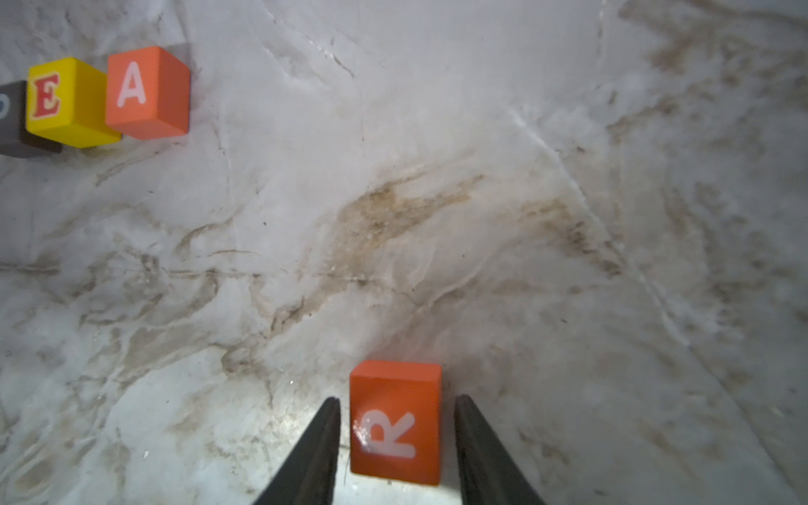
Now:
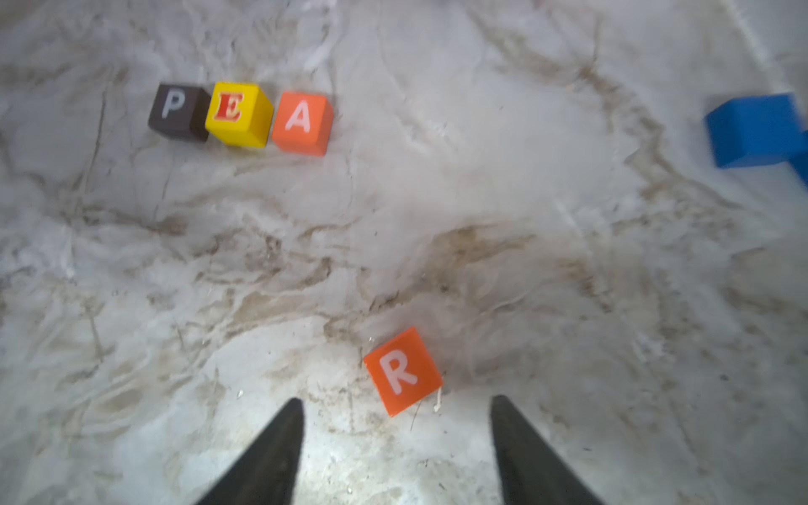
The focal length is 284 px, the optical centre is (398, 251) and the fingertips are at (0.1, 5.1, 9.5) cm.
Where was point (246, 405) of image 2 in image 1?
[153, 468]
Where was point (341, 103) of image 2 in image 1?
[197, 53]
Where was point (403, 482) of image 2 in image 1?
out of view
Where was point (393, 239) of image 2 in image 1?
[287, 226]
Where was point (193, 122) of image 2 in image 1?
[26, 129]
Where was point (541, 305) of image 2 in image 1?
[506, 281]
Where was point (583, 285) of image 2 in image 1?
[569, 238]
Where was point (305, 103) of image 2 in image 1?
[135, 63]
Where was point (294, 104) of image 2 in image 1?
[123, 69]
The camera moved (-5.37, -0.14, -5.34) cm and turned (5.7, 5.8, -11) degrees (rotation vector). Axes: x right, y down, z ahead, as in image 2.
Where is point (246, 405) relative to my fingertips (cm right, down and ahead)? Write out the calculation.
Same point in image 1: (153, 468)
Lens distortion: small
With the camera's turn undone = (153, 468) rotated by (-5.7, -5.8, 11) degrees = (23, 479)
Parallax in x = 23 - 246 = -223 px
Pixels from centre = 23 - 398 = -375 px
Depth = (focal length * move right - pixels from centre * move ahead) / parallax = (284 * (-5.37) - (-375) * (-5.34)) / (-223) = (-1525.08 - 2002.5) / (-223) = -3527.58 / (-223) = 15.8 cm
Right of the camera ≈ -8.5 cm
Down from the camera ≈ 8.0 cm
Offset = (right, down, depth) - fingertips = (-8.5, 8.0, 15.8) - (0.1, 5.1, 9.5) = (-8.6, 2.9, 6.3) cm
Between the fingers? no
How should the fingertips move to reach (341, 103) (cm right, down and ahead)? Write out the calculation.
Same point in image 1: (197, 53)
Lens distortion: small
With the camera's turn undone = (197, 53) rotated by (-5.7, -5.8, 11) degrees = (207, 44)
Parallax in x = 207 - 341 = -134 px
Pixels from centre = 207 - 398 = -191 px
Depth = (focal length * move right - pixels from centre * move ahead) / parallax = (284 * (-5.37) - (-191) * (-5.34)) / (-134) = (-1525.08 - 1019.94) / (-134) = -2545.02 / (-134) = 19.0 cm
Right of the camera ≈ -3.8 cm
Down from the camera ≈ -9.2 cm
Offset = (right, down, depth) - fingertips = (-3.8, -9.2, 19.0) - (0.1, 5.1, 9.5) = (-3.9, -14.3, 9.5) cm
Between the fingers? no
